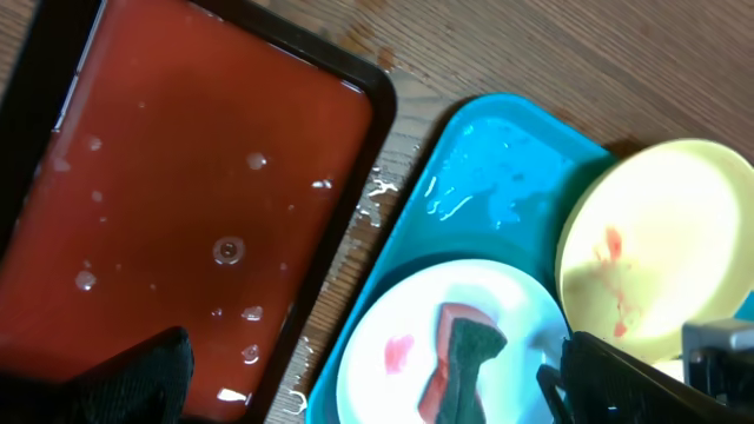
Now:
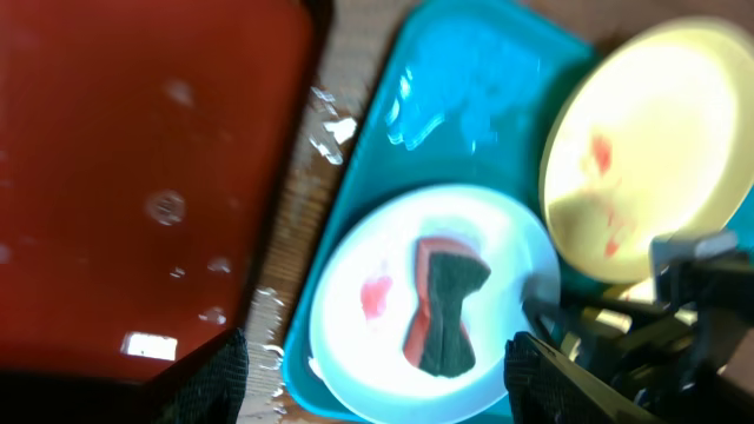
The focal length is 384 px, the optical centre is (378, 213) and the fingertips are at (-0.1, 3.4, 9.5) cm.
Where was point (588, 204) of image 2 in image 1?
[599, 287]
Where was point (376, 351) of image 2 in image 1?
[392, 405]
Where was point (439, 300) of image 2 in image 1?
[458, 363]
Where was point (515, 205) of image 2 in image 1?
[533, 282]
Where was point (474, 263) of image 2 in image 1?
[492, 332]
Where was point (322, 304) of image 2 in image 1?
[350, 355]
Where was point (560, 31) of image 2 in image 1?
[581, 133]
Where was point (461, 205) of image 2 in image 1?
[484, 278]
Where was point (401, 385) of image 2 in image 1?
out of view
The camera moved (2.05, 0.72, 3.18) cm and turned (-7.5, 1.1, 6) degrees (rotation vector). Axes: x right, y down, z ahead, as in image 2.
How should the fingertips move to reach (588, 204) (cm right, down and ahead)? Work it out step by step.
Same point in image 1: (599, 287)
Lens distortion: small
With the camera's turn undone = (599, 287) rotated by (7.5, -1.1, -6) degrees = (590, 213)
Parallax in y = 213 - 204 = 9 px, too small to triangulate
Estimated depth ≈ 29.6 cm
Right of the camera = (x - centre x) × depth / focal length = (588 - 378) × 29.6 / 384 = 16.2 cm
Down from the camera = (y - centre y) × depth / focal length = (204 - 213) × 29.6 / 384 = -0.7 cm
Offset = (right, down, depth) - fingertips = (16.2, -0.7, 29.6) - (-0.1, 3.4, 9.5) = (16.3, -4.1, 20.1) cm
Would the fingertips close on that exact spot? no
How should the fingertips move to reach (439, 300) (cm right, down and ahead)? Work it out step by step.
Same point in image 1: (458, 363)
Lens distortion: small
With the camera's turn undone = (458, 363) rotated by (7.5, -1.1, -6) degrees = (459, 299)
Parallax in x = 459 - 439 = 20 px
Pixels from centre = 459 - 378 = 81 px
Depth = (focal length × move right - pixels from centre × move ahead) / parallax = (384 × 2.05 - 81 × 3.18) / 20 = (787.2 - 257.58) / 20 = 529.62 / 20 = 26.5 cm
Right of the camera = (x - centre x) × depth / focal length = (439 - 378) × 26.5 / 384 = 4.2 cm
Down from the camera = (y - centre y) × depth / focal length = (300 - 213) × 26.5 / 384 = 6.0 cm
Offset = (right, down, depth) - fingertips = (4.2, 6.0, 26.5) - (-0.1, 3.4, 9.5) = (4.3, 2.6, 17.0) cm
Would the fingertips close on that exact spot? no
